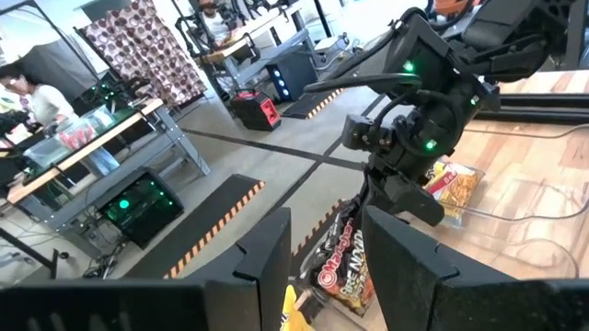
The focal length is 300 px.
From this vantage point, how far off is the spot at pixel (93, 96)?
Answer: 256.5 cm from the camera.
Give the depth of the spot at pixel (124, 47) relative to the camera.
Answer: Around 346.2 cm.
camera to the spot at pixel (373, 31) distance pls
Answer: 353.3 cm, roughly.
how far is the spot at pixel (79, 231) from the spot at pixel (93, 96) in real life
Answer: Close to 115.2 cm.
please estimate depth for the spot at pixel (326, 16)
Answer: The spot at pixel (326, 16) sits about 382.7 cm away.
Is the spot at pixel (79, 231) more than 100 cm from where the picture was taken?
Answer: Yes
